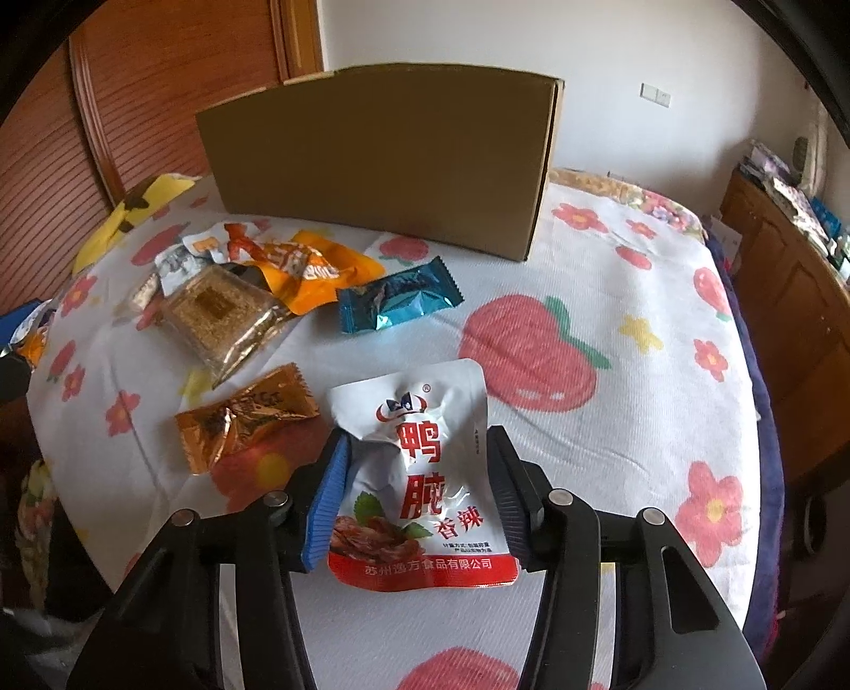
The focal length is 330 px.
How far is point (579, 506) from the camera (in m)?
0.068
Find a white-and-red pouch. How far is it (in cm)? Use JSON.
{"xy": [417, 520], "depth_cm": 9.7}
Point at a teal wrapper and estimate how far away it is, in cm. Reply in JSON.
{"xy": [405, 295], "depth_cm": 16.8}
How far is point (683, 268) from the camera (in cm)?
21.4
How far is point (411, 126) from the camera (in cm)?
15.9
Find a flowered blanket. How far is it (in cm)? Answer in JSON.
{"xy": [606, 346], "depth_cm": 16.2}
